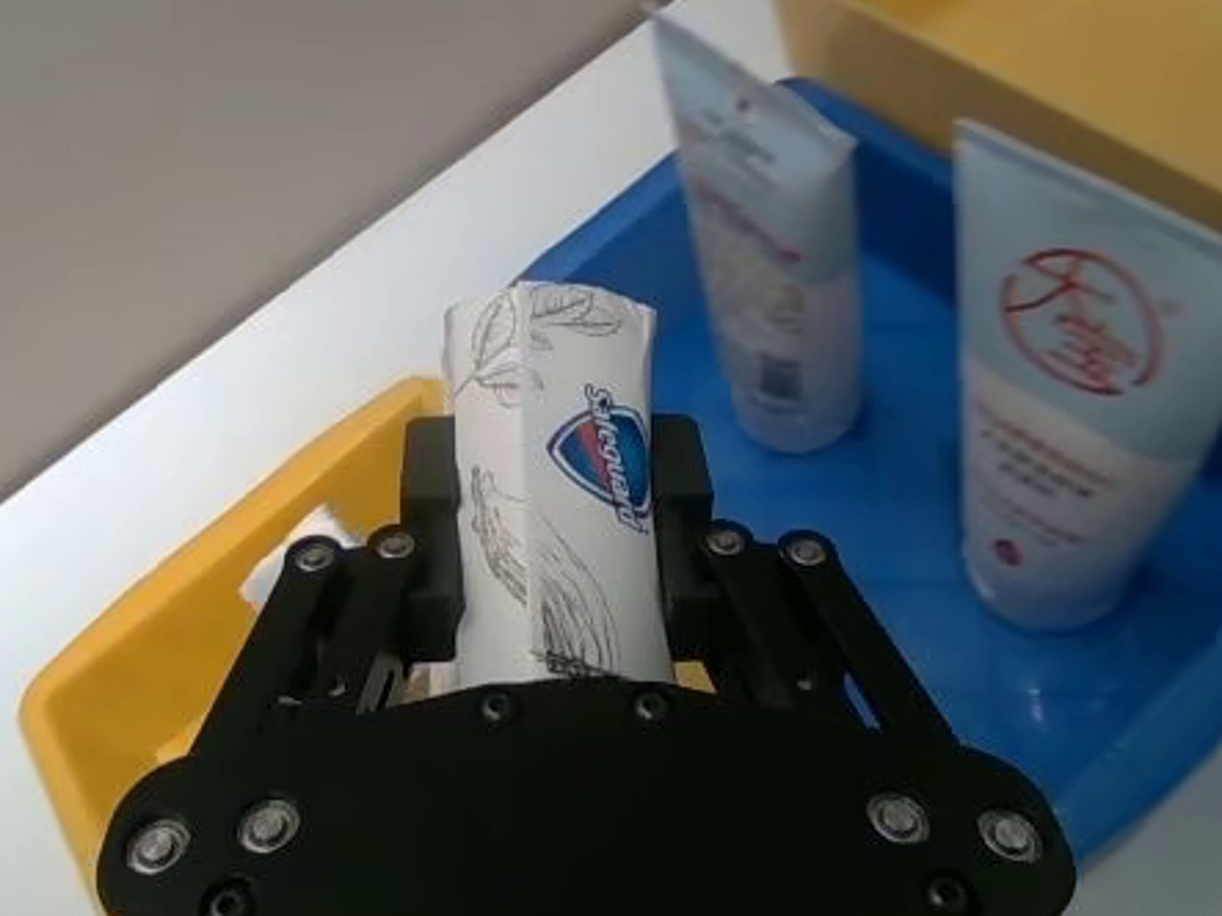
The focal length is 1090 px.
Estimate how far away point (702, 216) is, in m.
0.32
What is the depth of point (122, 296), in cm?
46.5
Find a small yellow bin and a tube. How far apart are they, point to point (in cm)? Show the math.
Small yellow bin: at (114, 707), depth ≈ 37.3 cm
Tube: at (765, 164), depth ≈ 27.7 cm
Difference in the image plane ≈ 26.5 cm
Depth difference = 37.3 - 27.7 = 9.6 cm
Total distance = √(difference in the image plane² + depth difference²) = √(26.5² + 9.6²) = 28.2 cm
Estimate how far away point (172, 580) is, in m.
0.36
